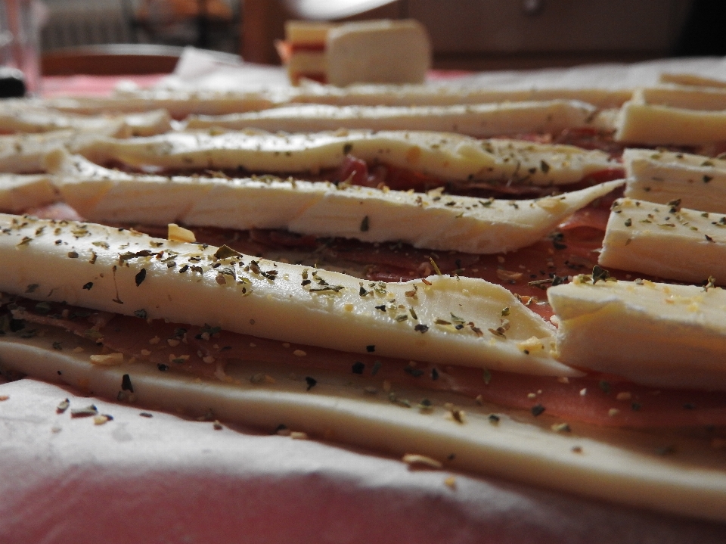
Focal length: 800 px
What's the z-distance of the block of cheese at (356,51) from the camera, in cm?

Roughly 41.2 centimeters

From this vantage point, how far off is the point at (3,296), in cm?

Roughly 23.0 centimeters

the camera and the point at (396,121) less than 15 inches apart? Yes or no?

Yes

